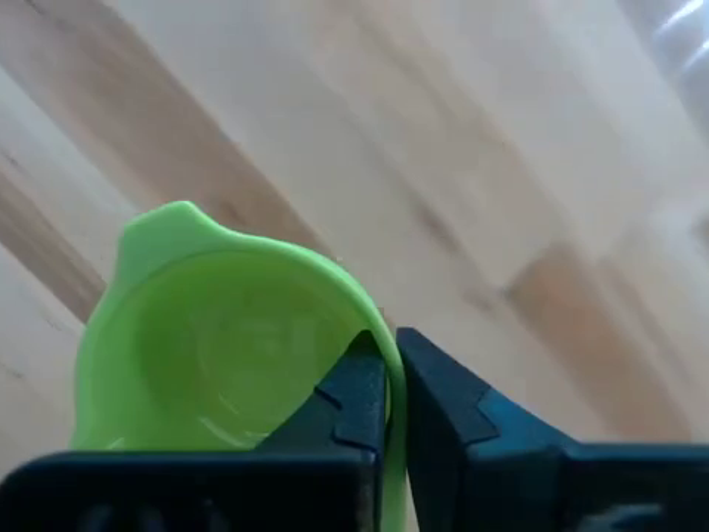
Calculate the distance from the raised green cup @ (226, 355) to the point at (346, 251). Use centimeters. about 8.6 cm
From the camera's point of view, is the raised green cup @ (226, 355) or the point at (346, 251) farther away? the point at (346, 251)
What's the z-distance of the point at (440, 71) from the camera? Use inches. about 7.7 in
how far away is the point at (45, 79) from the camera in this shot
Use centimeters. about 16.9 cm
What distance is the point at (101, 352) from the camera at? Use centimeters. about 10.1 cm
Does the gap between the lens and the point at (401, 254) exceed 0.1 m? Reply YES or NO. YES
